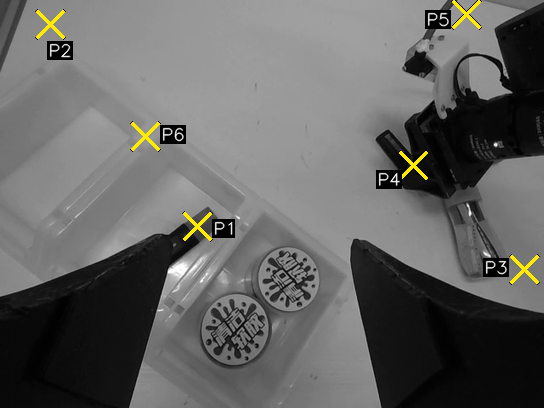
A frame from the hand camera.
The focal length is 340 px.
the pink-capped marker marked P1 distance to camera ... 35.8 centimetres.
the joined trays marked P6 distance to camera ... 31.2 centimetres.
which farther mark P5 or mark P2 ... Mark P5.
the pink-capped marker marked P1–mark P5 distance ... 57.8 centimetres.
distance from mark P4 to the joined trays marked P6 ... 30.2 centimetres.
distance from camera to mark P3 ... 44.4 centimetres.
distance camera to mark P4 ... 39.9 centimetres.
